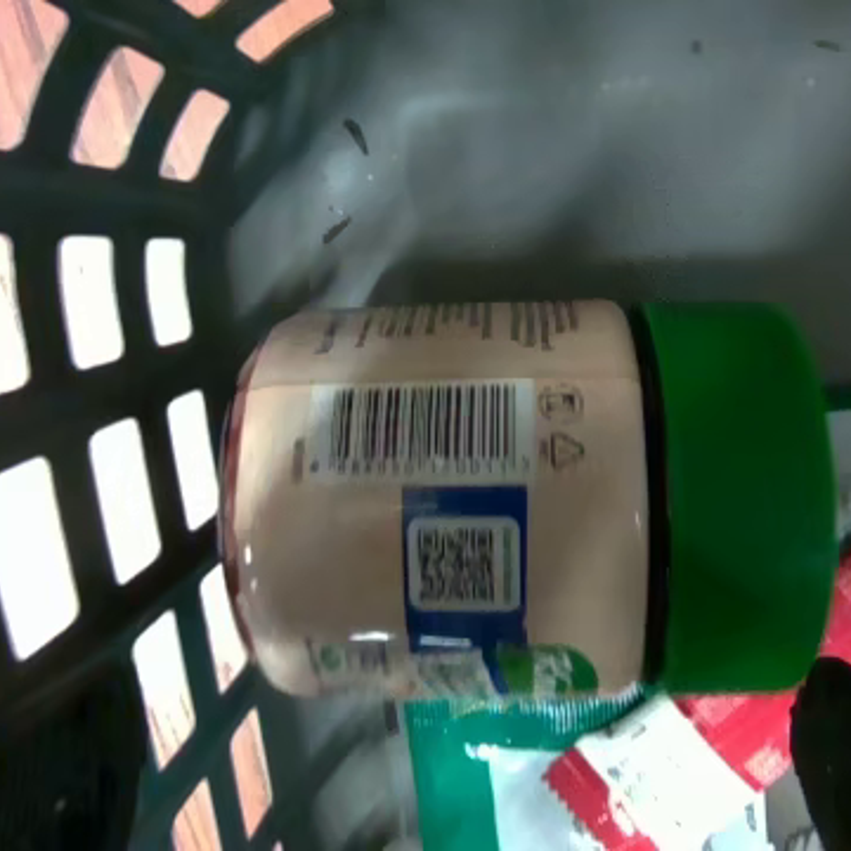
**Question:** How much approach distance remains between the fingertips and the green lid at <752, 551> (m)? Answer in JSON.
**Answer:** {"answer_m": 0.013}

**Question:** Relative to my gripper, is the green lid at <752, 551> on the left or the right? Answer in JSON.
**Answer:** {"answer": "right"}

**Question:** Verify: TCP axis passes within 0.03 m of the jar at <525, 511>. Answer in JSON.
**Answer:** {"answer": true}

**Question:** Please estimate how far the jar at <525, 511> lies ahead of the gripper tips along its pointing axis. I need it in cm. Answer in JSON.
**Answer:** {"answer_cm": 1.6}

